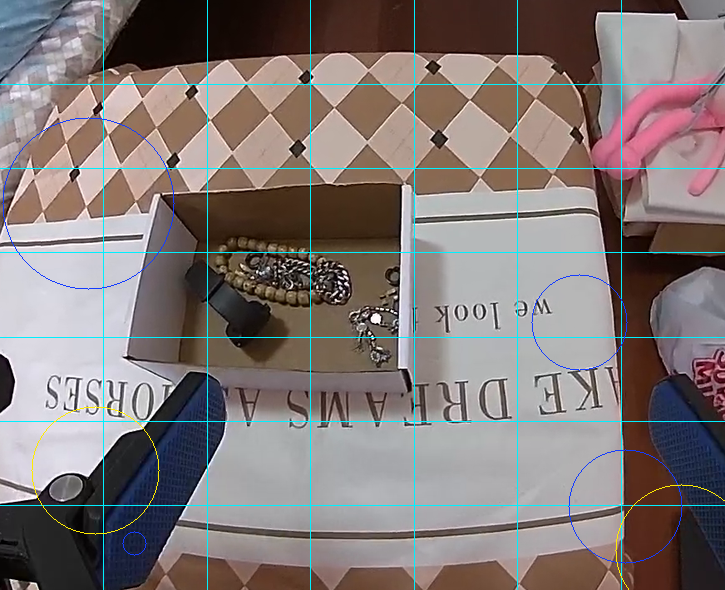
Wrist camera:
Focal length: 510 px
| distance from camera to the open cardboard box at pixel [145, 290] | 33 cm |
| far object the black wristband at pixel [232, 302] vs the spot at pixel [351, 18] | the spot at pixel [351, 18] |
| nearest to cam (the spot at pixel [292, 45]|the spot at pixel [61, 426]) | the spot at pixel [61, 426] |
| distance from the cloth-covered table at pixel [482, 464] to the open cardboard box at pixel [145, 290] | 25 cm |
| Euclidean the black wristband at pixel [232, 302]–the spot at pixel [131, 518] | 26 cm |
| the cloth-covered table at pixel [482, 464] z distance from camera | 32 cm |
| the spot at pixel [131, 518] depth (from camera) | 8 cm |
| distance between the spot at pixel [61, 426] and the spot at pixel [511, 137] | 45 cm |
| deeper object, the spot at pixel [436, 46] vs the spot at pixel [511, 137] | the spot at pixel [436, 46] |
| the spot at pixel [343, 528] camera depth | 32 cm |
